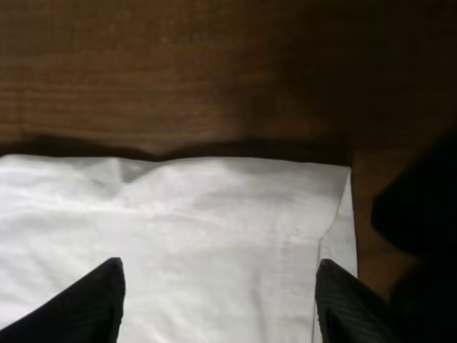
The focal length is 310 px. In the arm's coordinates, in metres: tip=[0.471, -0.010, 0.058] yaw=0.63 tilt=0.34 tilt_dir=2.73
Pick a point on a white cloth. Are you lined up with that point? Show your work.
White cloth: at (221, 228)
Spot straight below the gripper: (242, 221)
Gap right in the image ≈ -0.012 m
Gap up in the image ≈ -0.004 m
Image right, in the arm's axes = (cos(yaw), sin(yaw)) = (cos(0.63), sin(0.63)) = (0.808, 0.589)
Image up, in the arm's axes = (-sin(yaw), cos(yaw)) = (-0.589, 0.808)
Move = gap right * image right + gap up * image up = -0.012 * (0.808, 0.589) + (-0.004) * (-0.589, 0.808) = (-0.007, -0.010) m
Target = tip + move = (0.471, -0.010) + (-0.007, -0.010) = (0.464, -0.020) m
Length of the move = sqrt((-0.007)^2 + (-0.010)^2) = 0.012 m
Lined up (within 0.02 m)? 0.012 < 0.02, so yes
